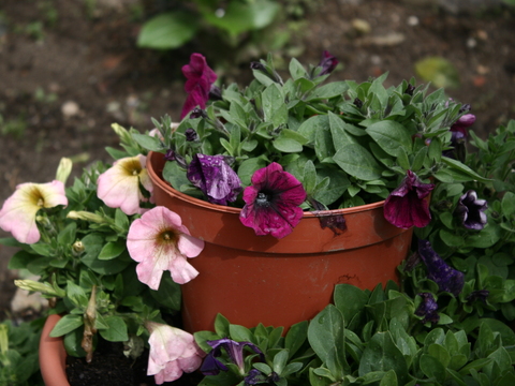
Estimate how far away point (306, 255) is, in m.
1.235
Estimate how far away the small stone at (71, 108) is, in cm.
251.3
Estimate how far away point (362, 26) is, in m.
4.055
